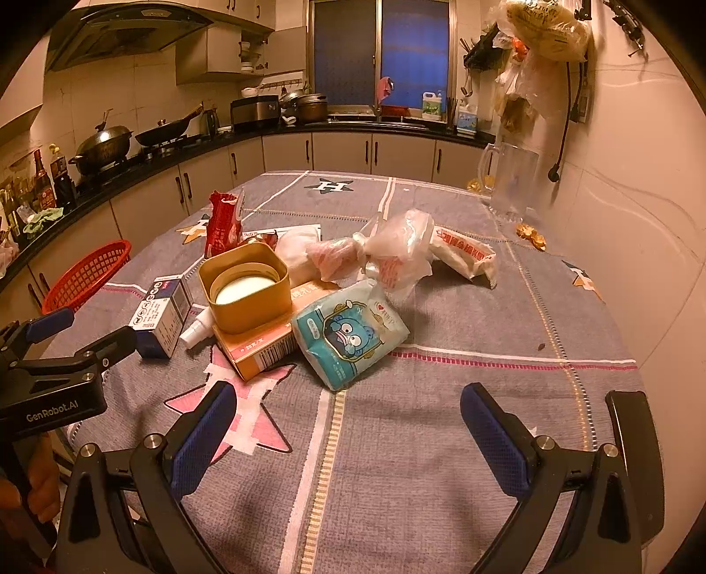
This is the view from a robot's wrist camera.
What depth does the camera see point (250, 199) at? Answer in a sentence.
=> The image puts point (250, 199) at a depth of 47.1 cm.
How far is point (297, 79) beyond point (393, 126) as seen from the camera? Answer in a sentence.
=> The depth of point (297, 79) exceeds that of point (393, 126) by 24.4 cm.
Which is nearer to us in this shot, point (396, 85) or the blue tissue pack? Answer in a sentence.
=> In the depth comparison of point (396, 85) and the blue tissue pack, the closer one is the blue tissue pack.
